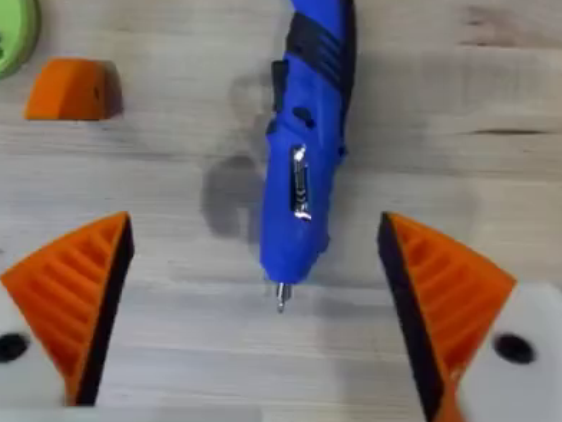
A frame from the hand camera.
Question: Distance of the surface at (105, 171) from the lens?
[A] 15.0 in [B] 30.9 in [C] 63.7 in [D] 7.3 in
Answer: A

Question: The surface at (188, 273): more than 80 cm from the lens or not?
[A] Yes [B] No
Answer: B

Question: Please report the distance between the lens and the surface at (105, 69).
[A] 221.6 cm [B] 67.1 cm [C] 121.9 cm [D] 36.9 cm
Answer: D

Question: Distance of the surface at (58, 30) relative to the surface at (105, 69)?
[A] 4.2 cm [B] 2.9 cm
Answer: A

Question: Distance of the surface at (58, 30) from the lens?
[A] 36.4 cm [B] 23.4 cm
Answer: A

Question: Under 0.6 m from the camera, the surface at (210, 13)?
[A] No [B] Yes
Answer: B

